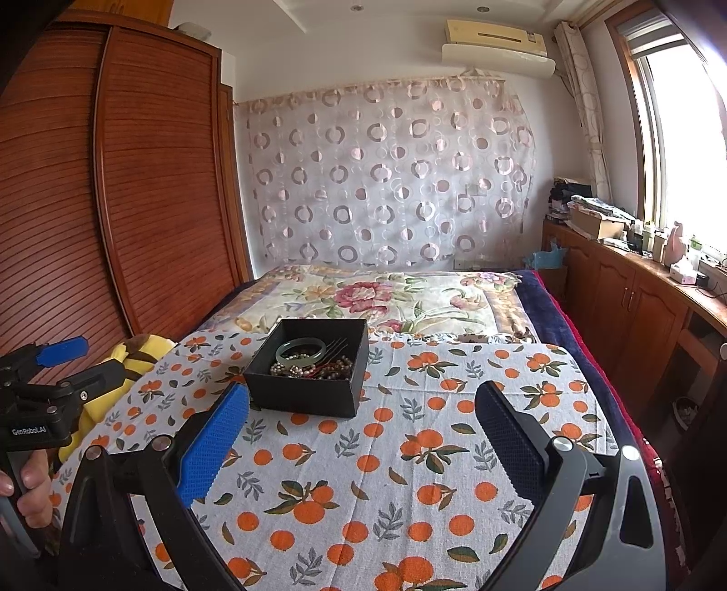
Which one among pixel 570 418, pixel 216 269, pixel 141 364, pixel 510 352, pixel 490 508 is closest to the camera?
pixel 490 508

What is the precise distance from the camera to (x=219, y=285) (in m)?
1.28

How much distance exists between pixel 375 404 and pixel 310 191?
2.09 m

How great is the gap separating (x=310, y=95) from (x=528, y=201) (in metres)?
1.90

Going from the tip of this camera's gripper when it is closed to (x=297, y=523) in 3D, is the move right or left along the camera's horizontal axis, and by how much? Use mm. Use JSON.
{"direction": "left", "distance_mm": 57}

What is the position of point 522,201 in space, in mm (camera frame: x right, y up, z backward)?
(1221, 805, -1774)

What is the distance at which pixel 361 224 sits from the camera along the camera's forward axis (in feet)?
6.99

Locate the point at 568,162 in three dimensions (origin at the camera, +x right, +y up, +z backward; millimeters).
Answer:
(1641, 1148, -1553)

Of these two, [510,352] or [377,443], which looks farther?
[510,352]

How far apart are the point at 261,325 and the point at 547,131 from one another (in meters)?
2.37

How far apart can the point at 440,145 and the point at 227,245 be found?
160.0 cm

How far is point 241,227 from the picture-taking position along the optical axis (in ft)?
7.29

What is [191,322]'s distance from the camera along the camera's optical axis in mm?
1069

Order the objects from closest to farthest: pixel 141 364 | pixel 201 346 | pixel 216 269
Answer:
pixel 201 346 → pixel 141 364 → pixel 216 269

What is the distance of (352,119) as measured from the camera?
1.77m

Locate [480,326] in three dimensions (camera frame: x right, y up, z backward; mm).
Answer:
(423, -71, -943)

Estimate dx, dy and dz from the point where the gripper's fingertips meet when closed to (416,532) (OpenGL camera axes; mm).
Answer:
(43, -146, -40)

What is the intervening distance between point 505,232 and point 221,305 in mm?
1979

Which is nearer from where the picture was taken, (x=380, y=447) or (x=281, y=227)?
(x=380, y=447)

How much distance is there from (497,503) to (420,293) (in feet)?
3.58

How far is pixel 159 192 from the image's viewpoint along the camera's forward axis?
823mm

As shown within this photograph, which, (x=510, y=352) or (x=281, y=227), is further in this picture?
(x=281, y=227)

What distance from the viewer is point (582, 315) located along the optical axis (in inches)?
52.32

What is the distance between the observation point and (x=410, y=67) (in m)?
1.52

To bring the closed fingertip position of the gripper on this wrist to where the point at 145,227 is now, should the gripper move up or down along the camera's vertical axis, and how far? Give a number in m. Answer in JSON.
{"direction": "up", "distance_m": 0.332}

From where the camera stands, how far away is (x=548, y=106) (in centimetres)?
139.1

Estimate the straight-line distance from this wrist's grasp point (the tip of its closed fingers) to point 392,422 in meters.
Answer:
0.18
